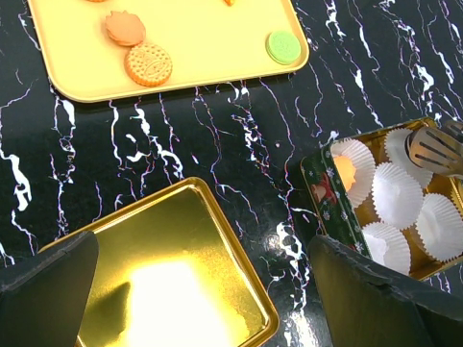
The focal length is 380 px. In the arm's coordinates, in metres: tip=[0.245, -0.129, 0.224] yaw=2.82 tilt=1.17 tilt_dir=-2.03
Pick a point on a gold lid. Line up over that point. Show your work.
Gold lid: at (170, 298)
Where the gripper would land: (132, 277)
Gap right in the picture ≈ 0.036 m
Gap up in the picture ≈ -0.017 m
Picture right, in the arm's axes = (cos(yaw), sin(yaw)) = (cos(2.82), sin(2.82)) = (-0.949, 0.316)
Picture up, in the arm's axes = (-sin(yaw), cos(yaw)) = (-0.316, -0.949)
Move = gap right * picture right + gap up * picture up = 0.036 * (-0.949, 0.316) + (-0.017) * (-0.316, -0.949) = (-0.029, 0.028) m
New position = tip + move = (0.245, -0.129) + (-0.029, 0.028) = (0.216, -0.101) m
Length of the move = sqrt((-0.029)^2 + 0.028^2) = 0.040 m
Lined up to begin with (within 0.02 m)? 0.040 >= 0.02, so no
